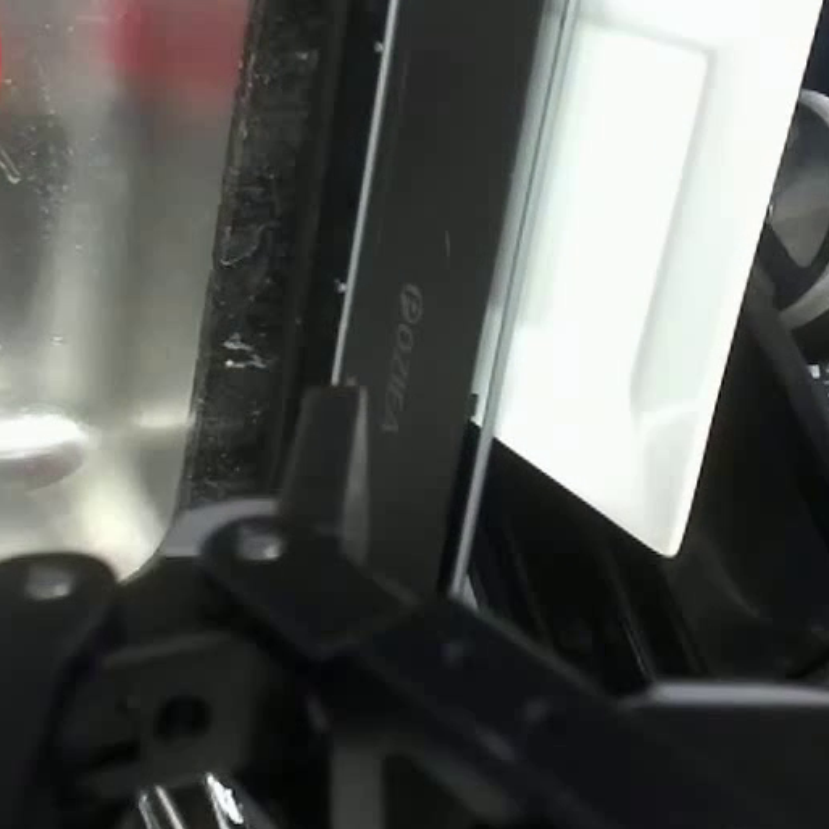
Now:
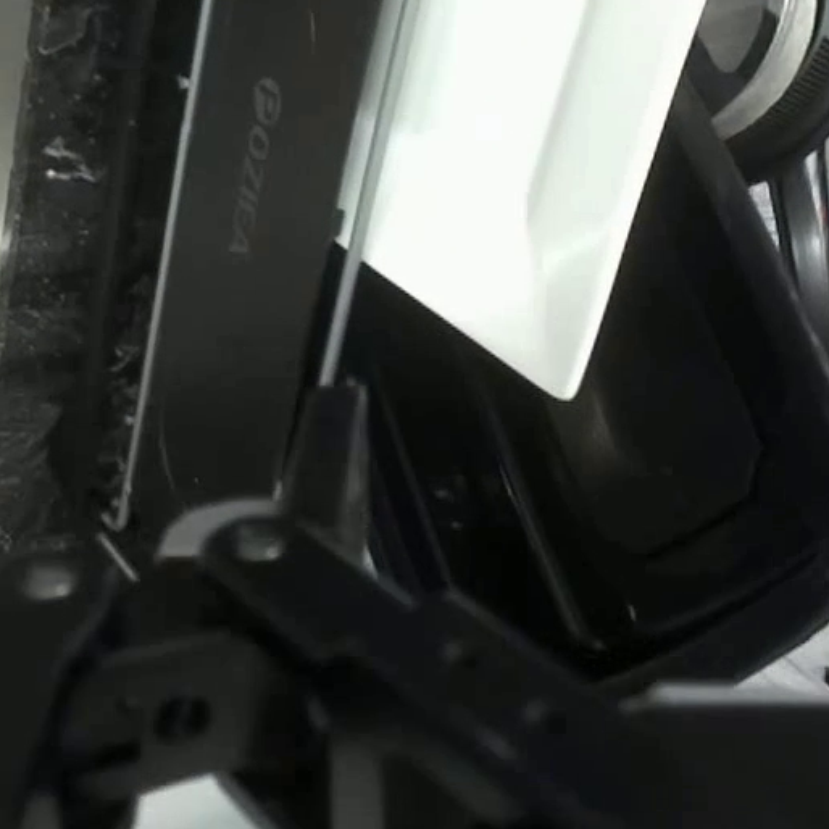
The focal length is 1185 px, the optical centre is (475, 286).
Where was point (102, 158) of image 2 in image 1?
[272, 349]
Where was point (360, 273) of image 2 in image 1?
[492, 447]
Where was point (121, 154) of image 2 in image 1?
[289, 346]
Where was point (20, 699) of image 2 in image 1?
on the gripper
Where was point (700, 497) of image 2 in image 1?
[797, 641]
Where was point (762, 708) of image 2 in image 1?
on the gripper
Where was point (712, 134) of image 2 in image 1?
[778, 322]
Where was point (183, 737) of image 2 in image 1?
on the gripper
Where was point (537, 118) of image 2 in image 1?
[635, 314]
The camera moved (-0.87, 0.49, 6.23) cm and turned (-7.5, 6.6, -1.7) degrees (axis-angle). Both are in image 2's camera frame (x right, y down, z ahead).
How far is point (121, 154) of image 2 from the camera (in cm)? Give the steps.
Match in image 1: (289, 346)
Lens distortion: small
Corrected for the turn = (289, 346) rotated by (7.5, -6.6, 1.7) degrees = (146, 182)
Disparity in y = 182 - 154 = 28 px
Pixels from centre = 182 - 286 = -104 px
Depth = (focal length × move down - pixels from centre × move ahead) / disparity = (1185 × 0.49 - (-104) × 6.23) / 28 = (580.65 - (-647.92)) / 28 = 1228.57 / 28 = 43.9 cm
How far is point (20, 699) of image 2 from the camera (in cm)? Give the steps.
Match in image 1: it moves with the camera, so can't triangulate
Estimated depth ≈ 9.1 cm
